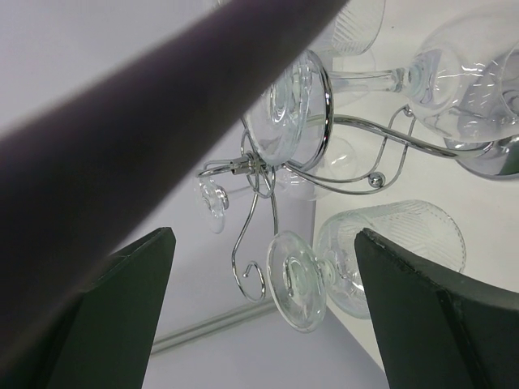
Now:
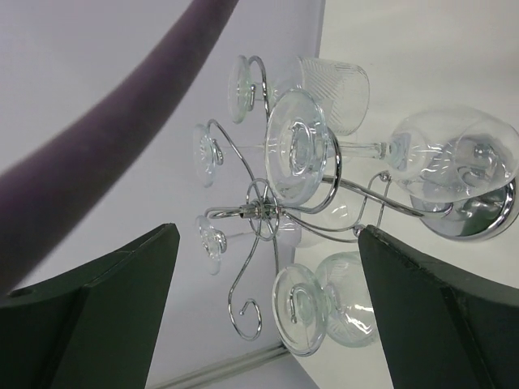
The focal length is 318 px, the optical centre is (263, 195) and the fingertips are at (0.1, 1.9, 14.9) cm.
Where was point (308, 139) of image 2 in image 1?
[285, 74]
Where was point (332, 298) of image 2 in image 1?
[336, 265]
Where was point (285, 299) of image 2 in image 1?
[280, 270]
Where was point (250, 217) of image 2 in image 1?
[246, 172]
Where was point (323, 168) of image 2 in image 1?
[304, 113]
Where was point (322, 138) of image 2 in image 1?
[299, 72]
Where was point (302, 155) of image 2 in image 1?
[281, 94]
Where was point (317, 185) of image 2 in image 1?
[299, 137]
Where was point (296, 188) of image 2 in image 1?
[278, 140]
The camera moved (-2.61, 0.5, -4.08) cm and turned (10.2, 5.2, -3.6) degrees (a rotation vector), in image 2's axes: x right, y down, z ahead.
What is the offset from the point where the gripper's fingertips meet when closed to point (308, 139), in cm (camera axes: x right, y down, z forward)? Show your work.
Same point in image 1: (285, 74)
Lens distortion: small
With the camera's turn undone = (285, 74) rotated by (-10.2, -5.2, 3.6) degrees = (261, 136)
Parallax in x = 261 − 308 = -47 px
Pixels from centre = 261 − 263 = -2 px
Depth = (focal length × move right − pixels from centre × move ahead) ÷ parallax = (318 × (-2.61) − (-2) × (-4.08)) ÷ (-47) = (-829.98 − 8.16) ÷ (-47) = -838.14 ÷ (-47) = 17.8 cm
Right of the camera = (x − centre x) × depth ÷ focal length = (308 − 263) × 17.8 ÷ 318 = 2.5 cm
Down from the camera = (y − centre y) × depth ÷ focal length = (139 − 195) × 17.8 ÷ 318 = -3.1 cm
From the fingertips = (right, down, depth) − fingertips = (2.5, -3.1, 17.8) − (0.1, 1.9, 14.9) = (2.4, -5.0, 2.9) cm
Between the fingers? no
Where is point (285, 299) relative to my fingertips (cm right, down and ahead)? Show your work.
Same point in image 1: (280, 270)
Lens distortion: small
With the camera's turn undone = (280, 270) rotated by (-10.2, -5.2, 3.6) degrees = (244, 333)
Parallax in x = 244 − 285 = -41 px
Pixels from centre = 244 − 263 = -19 px
Depth = (focal length × move right − pixels from centre × move ahead) ÷ parallax = (318 × (-2.61) − (-19) × (-4.08)) ÷ (-41) = (-829.98 − 77.52) ÷ (-41) = -907.5 ÷ (-41) = 22.1 cm
Right of the camera = (x − centre x) × depth ÷ focal length = (285 − 263) × 22.1 ÷ 318 = 1.5 cm
Down from the camera = (y − centre y) × depth ÷ focal length = (299 − 195) × 22.1 ÷ 318 = 7.2 cm
From the fingertips = (right, down, depth) − fingertips = (1.5, 7.2, 22.1) − (0.1, 1.9, 14.9) = (1.4, 5.3, 7.2) cm
Between the fingers? no
